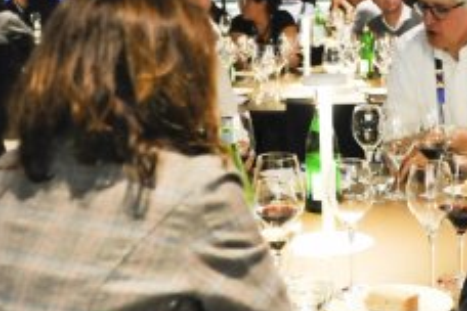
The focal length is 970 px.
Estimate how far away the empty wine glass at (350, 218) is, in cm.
232.8
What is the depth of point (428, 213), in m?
1.943
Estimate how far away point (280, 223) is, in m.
1.999
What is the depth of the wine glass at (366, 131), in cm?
306.6
